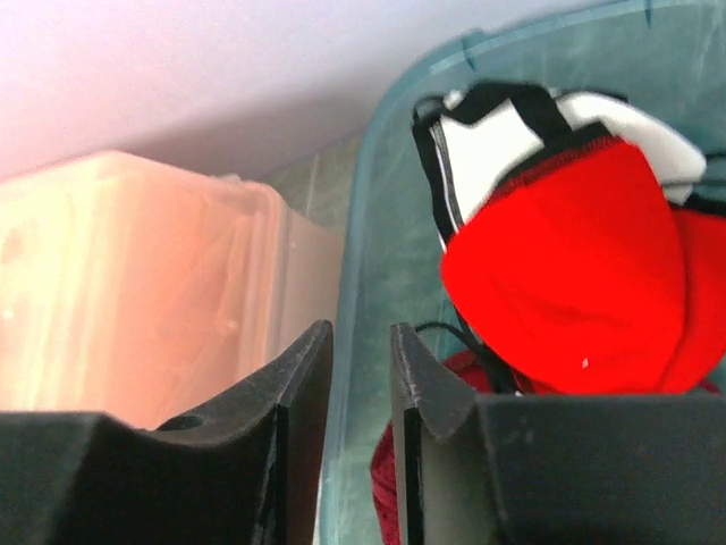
Question: what's the real distance the spot at column 261, row 462 to the spot at column 158, row 419
[A] 8.6 inches [B] 15.1 inches
Answer: A

Question: what's the real distance the spot at column 655, row 309 to the spot at column 235, row 237
[A] 9.3 inches [B] 3.4 inches [C] 5.6 inches [D] 15.5 inches
Answer: A

Question: what's the real distance the spot at column 694, row 118 to the spot at column 480, row 102
[A] 5.5 inches [B] 3.4 inches
Answer: A

Question: What distance is the spot at column 353, row 488 from the camera at?
[A] 26.6 inches [B] 14.8 inches
Answer: B

